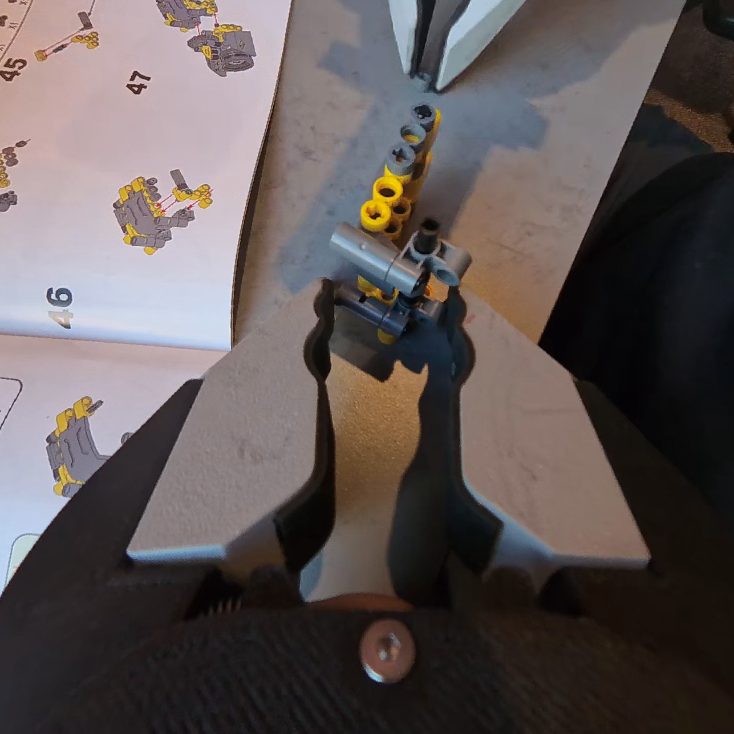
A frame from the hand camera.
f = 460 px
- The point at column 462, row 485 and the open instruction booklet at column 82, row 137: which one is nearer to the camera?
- That's the point at column 462, row 485.
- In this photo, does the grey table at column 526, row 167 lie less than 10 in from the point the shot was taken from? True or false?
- True.
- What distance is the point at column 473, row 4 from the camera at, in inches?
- The depth is 5.5 in.
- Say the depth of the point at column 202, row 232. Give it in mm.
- Looks like 146 mm.
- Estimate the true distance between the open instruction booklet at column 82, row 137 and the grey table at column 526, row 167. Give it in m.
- Straight line: 0.160 m.
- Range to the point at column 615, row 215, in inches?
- Its depth is about 9.2 in.
